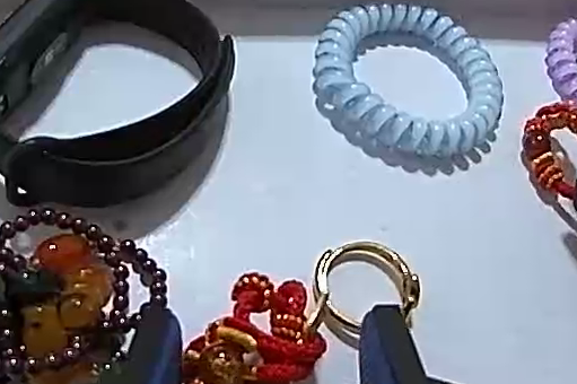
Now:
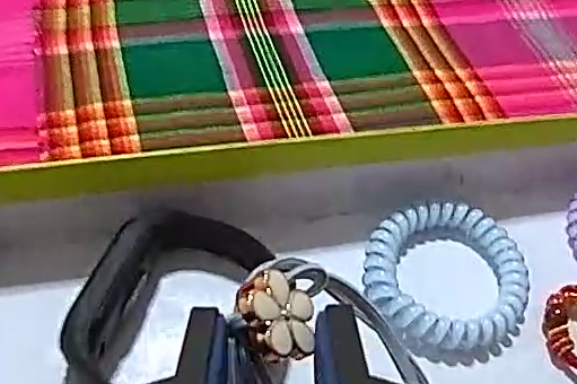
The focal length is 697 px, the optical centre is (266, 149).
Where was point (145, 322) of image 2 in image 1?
[61, 91]
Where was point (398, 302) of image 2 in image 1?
[352, 89]
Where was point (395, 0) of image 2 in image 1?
out of view
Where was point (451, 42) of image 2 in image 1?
out of view
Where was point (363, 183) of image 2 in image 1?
out of view
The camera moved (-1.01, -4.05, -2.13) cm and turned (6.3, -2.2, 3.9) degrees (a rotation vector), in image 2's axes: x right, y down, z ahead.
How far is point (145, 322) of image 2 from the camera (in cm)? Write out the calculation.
Same point in image 1: (61, 91)
Lens distortion: too large to triangulate
Depth ≈ 18.6 cm
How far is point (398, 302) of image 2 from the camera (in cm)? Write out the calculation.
Same point in image 1: (352, 89)
Lens distortion: small
Corrected for the turn = (352, 89) rotated by (-6.3, 2.2, -3.9) degrees = (377, 159)
Shift in y = 159 − 302 = -143 px
Pixels from centre = 159 − 149 = 10 px
Depth = (focal length × move down − pixels from centre × move ahead) / shift = (697 × (-4.05) − 10 × (-2.13)) / (-143) = (-2822.85 − (-21.3)) / (-143) = -2801.55 / (-143) = 19.6 cm
